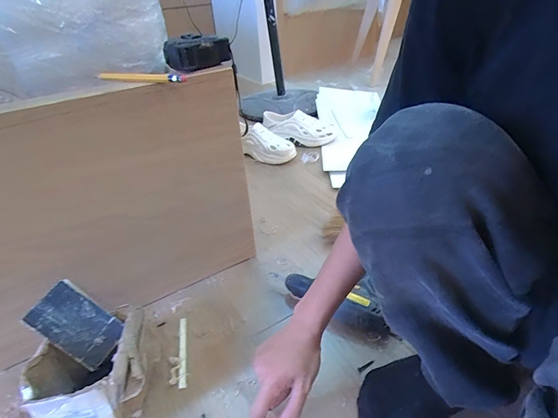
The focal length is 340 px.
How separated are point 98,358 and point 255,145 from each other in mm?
728

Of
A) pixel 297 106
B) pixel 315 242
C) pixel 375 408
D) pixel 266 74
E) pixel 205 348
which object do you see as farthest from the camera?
pixel 266 74

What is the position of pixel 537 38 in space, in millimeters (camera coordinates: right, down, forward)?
(157, -103, 205)

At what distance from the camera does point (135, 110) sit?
1.488ft

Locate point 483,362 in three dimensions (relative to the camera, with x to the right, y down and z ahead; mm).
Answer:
(216, 162, 358)

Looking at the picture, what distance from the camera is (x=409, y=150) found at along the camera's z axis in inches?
7.58

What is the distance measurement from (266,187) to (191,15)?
1.58m

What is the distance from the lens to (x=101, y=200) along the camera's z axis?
1.608ft

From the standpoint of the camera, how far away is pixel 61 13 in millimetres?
424

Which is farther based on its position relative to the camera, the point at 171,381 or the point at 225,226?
the point at 225,226

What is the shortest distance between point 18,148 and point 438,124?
45.9cm

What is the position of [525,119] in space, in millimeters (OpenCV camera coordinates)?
(155, -57, 213)

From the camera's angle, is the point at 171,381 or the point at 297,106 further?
the point at 297,106

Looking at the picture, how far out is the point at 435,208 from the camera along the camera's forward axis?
183 mm

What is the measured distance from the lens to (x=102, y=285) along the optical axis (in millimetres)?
551

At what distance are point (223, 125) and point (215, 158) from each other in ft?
0.19

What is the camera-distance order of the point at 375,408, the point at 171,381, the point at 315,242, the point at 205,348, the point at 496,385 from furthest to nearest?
the point at 315,242 > the point at 205,348 > the point at 171,381 > the point at 375,408 > the point at 496,385

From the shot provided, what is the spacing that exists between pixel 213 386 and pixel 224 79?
45.1 centimetres

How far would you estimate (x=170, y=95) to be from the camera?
0.47 metres

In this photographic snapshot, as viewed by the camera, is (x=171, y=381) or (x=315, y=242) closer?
(x=171, y=381)

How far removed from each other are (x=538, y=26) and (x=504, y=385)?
380 millimetres

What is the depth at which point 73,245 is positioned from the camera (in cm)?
49.9

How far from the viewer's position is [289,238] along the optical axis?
2.496 ft
